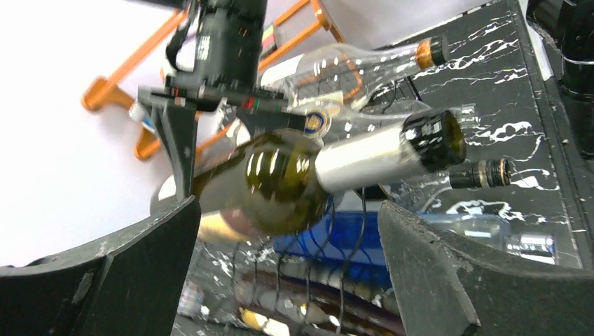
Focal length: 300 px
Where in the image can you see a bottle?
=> (x=280, y=182)
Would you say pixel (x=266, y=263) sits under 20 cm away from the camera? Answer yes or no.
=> No.
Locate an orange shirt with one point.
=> I can't see the orange shirt here.
